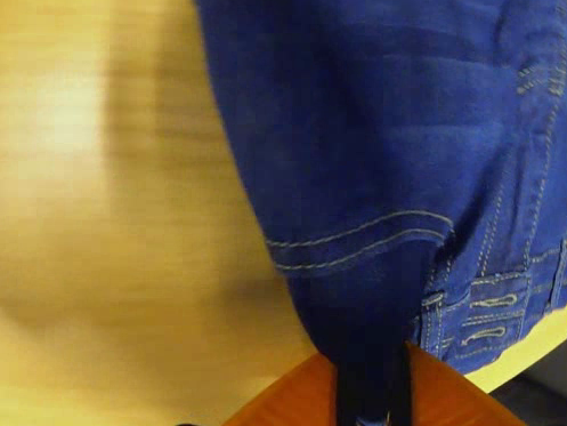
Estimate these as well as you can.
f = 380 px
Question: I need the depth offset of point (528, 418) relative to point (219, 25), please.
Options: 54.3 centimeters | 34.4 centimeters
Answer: 34.4 centimeters

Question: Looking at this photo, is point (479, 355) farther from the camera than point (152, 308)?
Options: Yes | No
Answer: Yes

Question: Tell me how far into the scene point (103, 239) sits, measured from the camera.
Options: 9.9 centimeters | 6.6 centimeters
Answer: 9.9 centimeters

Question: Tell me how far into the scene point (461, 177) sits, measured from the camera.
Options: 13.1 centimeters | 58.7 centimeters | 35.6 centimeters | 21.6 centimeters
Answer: 13.1 centimeters

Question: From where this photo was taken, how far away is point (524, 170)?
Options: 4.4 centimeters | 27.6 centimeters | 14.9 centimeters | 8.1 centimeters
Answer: 14.9 centimeters

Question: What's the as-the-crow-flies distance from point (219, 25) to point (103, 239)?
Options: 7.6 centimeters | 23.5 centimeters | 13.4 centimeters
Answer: 7.6 centimeters

